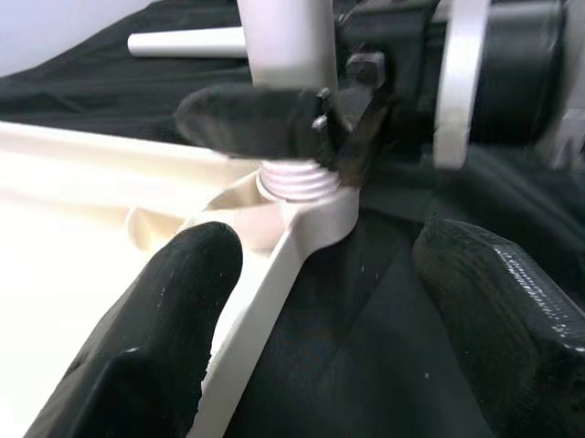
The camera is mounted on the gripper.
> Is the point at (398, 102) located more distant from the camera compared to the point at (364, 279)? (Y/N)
N
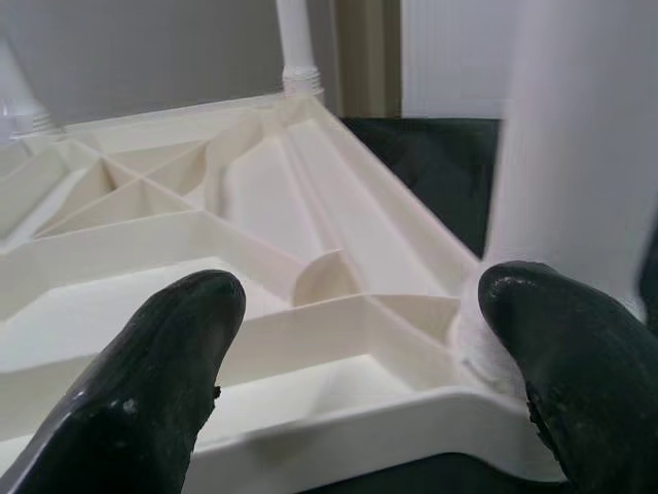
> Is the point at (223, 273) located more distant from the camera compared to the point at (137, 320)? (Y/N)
Y
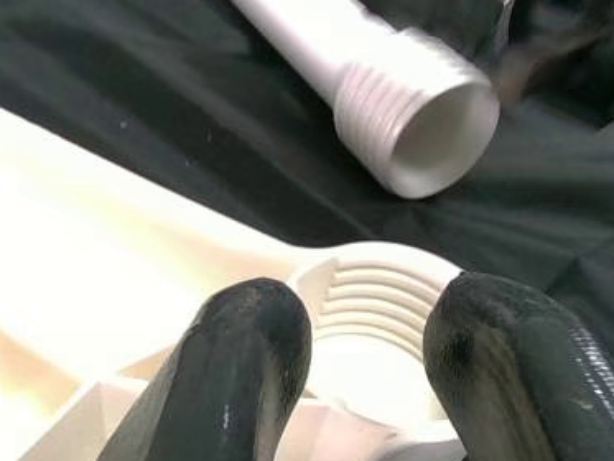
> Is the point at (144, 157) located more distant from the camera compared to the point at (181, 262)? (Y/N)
Y
